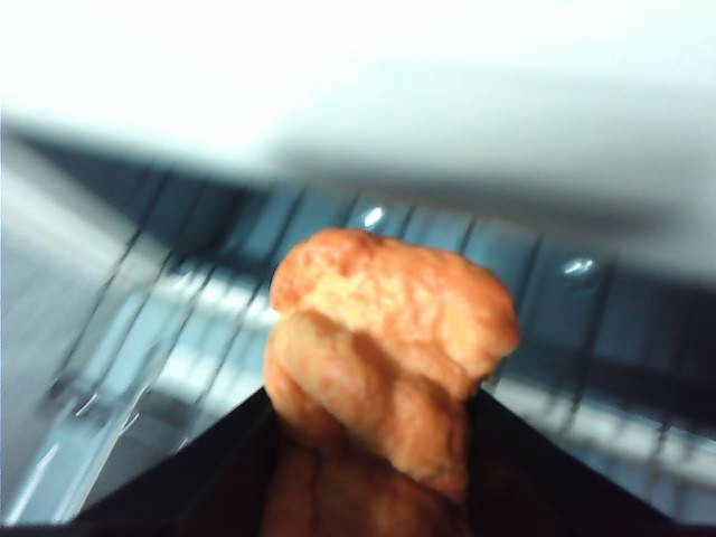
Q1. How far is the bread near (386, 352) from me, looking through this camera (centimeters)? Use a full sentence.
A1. The bread near (386, 352) lies at roughly 10.4 cm from the camera.

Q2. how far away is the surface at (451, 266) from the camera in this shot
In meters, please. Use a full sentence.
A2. In camera coordinates, the surface at (451, 266) has a depth of 0.108 m.

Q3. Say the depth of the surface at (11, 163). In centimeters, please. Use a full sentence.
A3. The z-distance from the camera to the surface at (11, 163) is 17.2 cm.

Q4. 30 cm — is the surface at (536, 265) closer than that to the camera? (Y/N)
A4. Y.

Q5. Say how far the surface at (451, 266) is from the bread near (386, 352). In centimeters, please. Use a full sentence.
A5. From the surface at (451, 266) to the bread near (386, 352) it is 2.3 cm.

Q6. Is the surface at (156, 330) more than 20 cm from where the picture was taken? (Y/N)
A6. Y.

